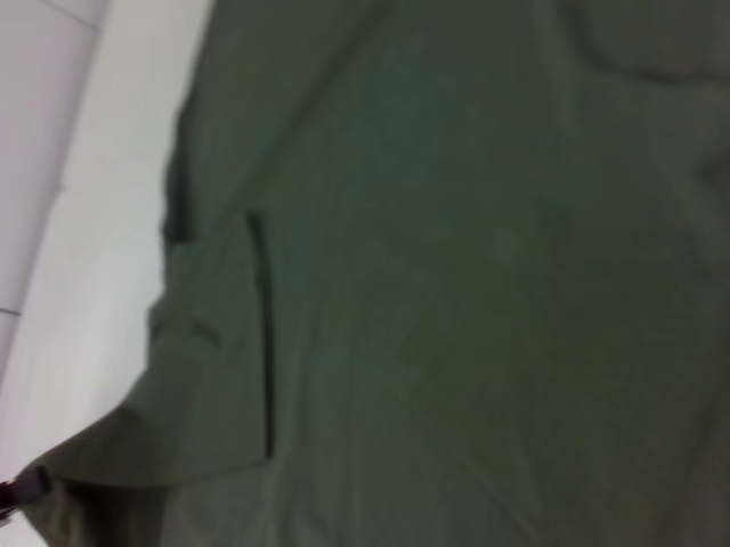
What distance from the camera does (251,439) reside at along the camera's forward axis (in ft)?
1.405

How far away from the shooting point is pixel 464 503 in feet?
1.002

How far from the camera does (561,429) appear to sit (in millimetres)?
283

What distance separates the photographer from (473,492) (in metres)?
0.303

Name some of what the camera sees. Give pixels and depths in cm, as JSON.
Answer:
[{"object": "shirt", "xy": [479, 275], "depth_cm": 33.5}]

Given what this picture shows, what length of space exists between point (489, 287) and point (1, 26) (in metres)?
0.777

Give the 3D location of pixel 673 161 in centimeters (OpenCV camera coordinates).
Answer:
(12.0, -4.5, 27.8)

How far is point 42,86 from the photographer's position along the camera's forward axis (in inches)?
34.24

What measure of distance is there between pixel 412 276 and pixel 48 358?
50.4cm

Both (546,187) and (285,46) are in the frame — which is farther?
(285,46)

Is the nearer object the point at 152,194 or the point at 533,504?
the point at 533,504

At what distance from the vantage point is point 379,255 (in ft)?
1.286

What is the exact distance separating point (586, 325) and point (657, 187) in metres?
0.062

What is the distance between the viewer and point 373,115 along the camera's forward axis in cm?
43.4

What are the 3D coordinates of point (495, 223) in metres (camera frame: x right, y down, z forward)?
(0.060, -0.025, 0.337)

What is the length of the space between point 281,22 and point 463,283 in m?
0.324

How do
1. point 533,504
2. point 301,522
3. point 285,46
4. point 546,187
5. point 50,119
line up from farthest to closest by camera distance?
point 50,119
point 285,46
point 301,522
point 546,187
point 533,504

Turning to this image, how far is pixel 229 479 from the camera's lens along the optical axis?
43.3 cm
